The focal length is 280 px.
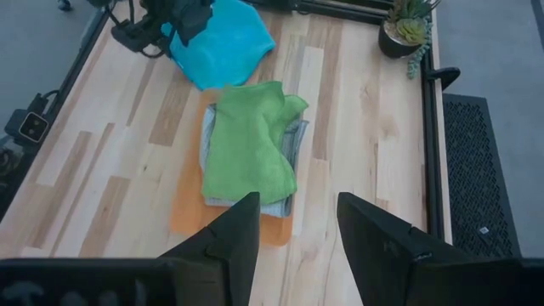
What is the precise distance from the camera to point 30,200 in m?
0.466

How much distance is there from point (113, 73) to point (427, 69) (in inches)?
26.57

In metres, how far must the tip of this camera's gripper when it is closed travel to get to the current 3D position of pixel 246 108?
0.374

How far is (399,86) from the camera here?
60.5 centimetres

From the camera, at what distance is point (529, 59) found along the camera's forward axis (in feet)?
5.954

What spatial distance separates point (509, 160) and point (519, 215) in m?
0.310

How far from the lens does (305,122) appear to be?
0.477m

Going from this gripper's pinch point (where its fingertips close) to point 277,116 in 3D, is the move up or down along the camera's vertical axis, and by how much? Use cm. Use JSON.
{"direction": "up", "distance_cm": 8.1}

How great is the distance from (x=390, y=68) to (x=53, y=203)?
71.9 centimetres

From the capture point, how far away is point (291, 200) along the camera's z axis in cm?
42.6

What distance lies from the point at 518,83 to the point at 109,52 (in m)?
2.239

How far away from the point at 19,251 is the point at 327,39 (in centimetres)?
71.1

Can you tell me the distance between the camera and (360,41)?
64.5cm

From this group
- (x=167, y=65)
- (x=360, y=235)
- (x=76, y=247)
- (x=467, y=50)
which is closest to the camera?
(x=360, y=235)

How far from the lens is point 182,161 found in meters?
0.509

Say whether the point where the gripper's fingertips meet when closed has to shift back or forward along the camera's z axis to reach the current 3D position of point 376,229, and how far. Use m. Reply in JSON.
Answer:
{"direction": "back", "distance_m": 0.036}

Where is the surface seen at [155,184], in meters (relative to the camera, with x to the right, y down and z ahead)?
(-0.210, 0.053, 0.490)

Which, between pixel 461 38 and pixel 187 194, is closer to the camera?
pixel 187 194

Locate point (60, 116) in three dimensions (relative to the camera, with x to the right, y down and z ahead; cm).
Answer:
(-41.0, -7.2, 52.5)

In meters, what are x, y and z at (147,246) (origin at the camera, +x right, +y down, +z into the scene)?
(-0.208, 0.153, 0.452)

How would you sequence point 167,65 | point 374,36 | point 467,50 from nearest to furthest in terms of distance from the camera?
point 167,65 < point 374,36 < point 467,50

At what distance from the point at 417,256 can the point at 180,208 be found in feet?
1.531

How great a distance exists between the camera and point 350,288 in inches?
17.73

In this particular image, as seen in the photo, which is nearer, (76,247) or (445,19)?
(76,247)

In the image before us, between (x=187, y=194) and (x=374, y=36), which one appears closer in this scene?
(x=187, y=194)

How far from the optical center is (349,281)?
0.454 m

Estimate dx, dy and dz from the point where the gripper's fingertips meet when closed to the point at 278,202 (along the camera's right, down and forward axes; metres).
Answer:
(-0.003, 0.055, 0.310)
